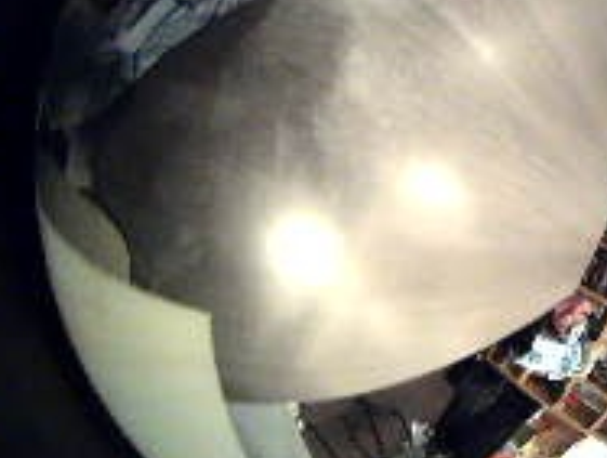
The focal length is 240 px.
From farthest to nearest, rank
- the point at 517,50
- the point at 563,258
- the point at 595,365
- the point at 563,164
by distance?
the point at 595,365, the point at 563,258, the point at 563,164, the point at 517,50

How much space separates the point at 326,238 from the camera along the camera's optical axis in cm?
15.3

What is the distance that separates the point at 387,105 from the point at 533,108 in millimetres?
137

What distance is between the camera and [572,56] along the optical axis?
0.089 m

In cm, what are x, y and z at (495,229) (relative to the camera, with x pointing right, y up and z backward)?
(15.6, -0.8, -16.8)

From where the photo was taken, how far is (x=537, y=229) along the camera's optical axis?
18.0cm

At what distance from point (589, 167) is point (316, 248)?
0.344 m

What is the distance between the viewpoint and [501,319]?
0.238 metres

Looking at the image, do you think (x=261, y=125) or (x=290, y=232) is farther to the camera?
(x=290, y=232)

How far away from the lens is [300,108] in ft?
0.394

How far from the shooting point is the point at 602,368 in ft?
2.677

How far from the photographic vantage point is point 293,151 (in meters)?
0.130

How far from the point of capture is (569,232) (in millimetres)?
198

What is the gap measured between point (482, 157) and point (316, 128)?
11.7 cm

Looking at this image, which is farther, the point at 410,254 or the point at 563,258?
the point at 563,258

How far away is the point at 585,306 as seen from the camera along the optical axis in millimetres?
698

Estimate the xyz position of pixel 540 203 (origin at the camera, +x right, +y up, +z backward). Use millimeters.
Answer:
(225, 13, -164)

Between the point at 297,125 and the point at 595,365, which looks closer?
the point at 297,125

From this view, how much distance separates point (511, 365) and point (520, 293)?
7.254ft

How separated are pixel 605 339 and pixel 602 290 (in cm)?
37.7

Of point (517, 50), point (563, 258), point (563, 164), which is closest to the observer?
point (517, 50)

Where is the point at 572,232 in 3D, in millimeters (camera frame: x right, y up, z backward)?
(353, -33, -201)

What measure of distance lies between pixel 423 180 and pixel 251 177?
99mm
